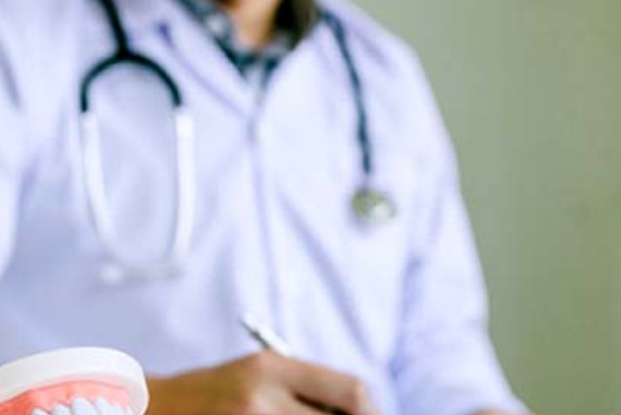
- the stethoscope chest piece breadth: 0.04 meters
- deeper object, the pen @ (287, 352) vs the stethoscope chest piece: the stethoscope chest piece
